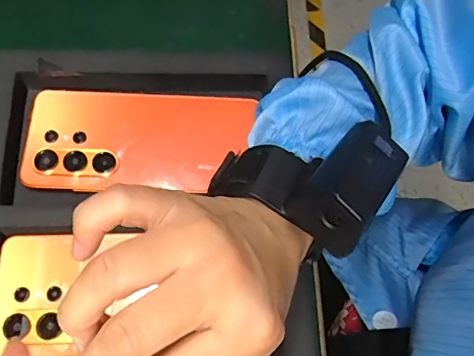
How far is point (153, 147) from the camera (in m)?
0.338
